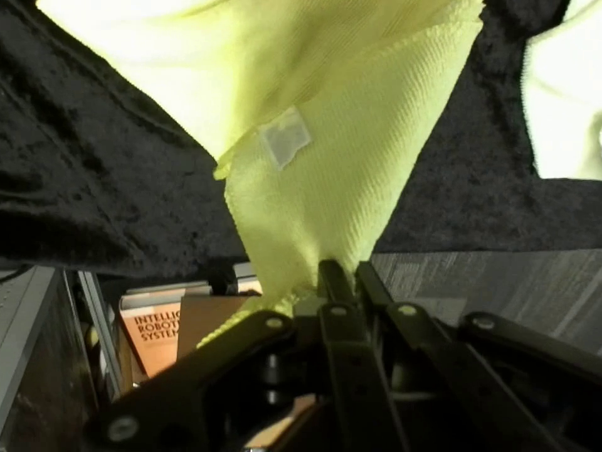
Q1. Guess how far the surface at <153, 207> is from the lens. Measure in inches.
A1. around 13.7 inches

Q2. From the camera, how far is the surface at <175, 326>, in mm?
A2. around 908 millimeters

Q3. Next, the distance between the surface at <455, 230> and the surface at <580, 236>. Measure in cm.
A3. around 12.0 centimeters

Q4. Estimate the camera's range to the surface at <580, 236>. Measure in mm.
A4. around 436 millimeters

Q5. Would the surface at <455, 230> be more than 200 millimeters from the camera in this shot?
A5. yes

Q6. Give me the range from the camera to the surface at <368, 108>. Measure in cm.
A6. around 16.8 centimeters

